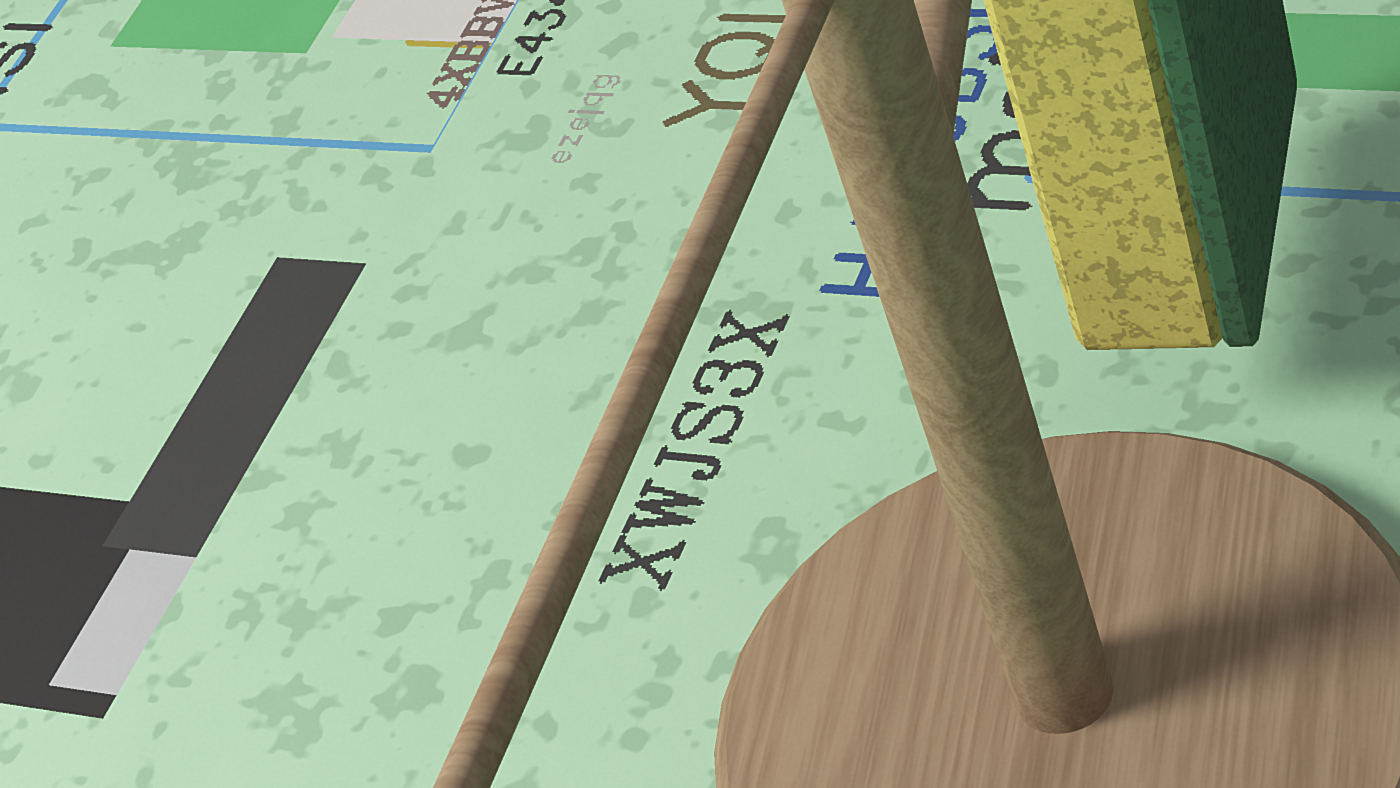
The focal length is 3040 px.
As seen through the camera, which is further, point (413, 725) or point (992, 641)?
point (413, 725)

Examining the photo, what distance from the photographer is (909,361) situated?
462 mm

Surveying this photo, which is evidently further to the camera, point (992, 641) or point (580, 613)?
point (580, 613)

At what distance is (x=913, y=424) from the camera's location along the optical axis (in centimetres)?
60.2

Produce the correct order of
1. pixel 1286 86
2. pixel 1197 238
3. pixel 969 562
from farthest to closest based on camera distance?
pixel 1286 86, pixel 1197 238, pixel 969 562

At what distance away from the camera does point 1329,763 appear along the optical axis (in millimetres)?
503

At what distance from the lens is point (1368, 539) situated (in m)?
0.53

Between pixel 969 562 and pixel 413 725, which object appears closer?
pixel 969 562

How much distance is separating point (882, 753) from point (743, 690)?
32 mm

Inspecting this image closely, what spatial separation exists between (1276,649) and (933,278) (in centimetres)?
11.7

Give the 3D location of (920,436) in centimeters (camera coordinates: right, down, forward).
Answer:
(4.3, 0.8, 59.9)

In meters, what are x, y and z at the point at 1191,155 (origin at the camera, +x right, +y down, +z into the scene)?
(0.084, -0.041, 0.517)

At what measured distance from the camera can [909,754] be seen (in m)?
0.53

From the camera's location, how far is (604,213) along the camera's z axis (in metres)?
0.67

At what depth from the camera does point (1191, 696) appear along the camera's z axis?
1.705ft

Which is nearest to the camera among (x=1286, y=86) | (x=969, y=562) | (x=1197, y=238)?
(x=969, y=562)

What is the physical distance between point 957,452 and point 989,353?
2.1 centimetres

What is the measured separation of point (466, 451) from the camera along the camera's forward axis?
63.2 cm

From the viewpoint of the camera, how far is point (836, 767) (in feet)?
1.74

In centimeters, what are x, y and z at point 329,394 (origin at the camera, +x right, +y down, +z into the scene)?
(-8.0, 0.0, 65.6)

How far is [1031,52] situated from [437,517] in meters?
0.18
